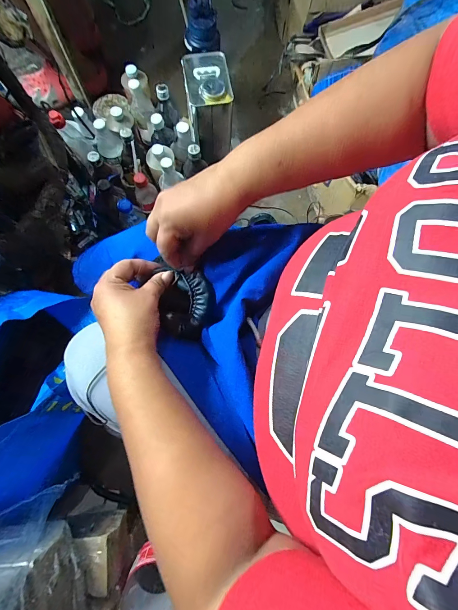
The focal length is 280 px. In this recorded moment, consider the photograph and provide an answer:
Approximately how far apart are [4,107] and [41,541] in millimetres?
767

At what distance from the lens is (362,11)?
29.80 inches

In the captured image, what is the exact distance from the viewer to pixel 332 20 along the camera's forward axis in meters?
0.769

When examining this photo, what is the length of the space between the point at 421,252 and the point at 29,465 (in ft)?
2.083

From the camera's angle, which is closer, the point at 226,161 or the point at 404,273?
the point at 404,273

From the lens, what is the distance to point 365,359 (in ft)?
0.489

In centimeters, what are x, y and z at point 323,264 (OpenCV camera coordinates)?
(7.8, -3.4, 23.3)

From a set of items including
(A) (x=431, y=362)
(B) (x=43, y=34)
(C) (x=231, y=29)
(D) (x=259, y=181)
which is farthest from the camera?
(C) (x=231, y=29)

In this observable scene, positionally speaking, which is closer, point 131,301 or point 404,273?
point 404,273

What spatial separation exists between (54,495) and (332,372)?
52.9 centimetres

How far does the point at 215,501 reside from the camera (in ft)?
0.662

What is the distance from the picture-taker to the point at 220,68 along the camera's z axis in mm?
693

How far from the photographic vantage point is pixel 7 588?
0.357 m

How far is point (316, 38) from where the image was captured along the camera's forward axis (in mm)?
790

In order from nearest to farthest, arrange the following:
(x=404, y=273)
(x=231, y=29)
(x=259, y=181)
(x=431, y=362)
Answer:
(x=431, y=362) < (x=404, y=273) < (x=259, y=181) < (x=231, y=29)

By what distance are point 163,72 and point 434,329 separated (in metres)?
1.408

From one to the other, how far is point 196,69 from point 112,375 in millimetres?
780

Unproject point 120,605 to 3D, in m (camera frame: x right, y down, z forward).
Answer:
(-0.180, 0.496, 0.465)

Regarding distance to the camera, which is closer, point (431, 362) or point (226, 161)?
point (431, 362)

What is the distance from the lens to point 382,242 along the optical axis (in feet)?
0.541

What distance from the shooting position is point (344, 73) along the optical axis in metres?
0.685

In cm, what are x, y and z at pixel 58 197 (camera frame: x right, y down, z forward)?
(-33.7, -21.3, 55.7)

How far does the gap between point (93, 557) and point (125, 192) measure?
0.762 metres
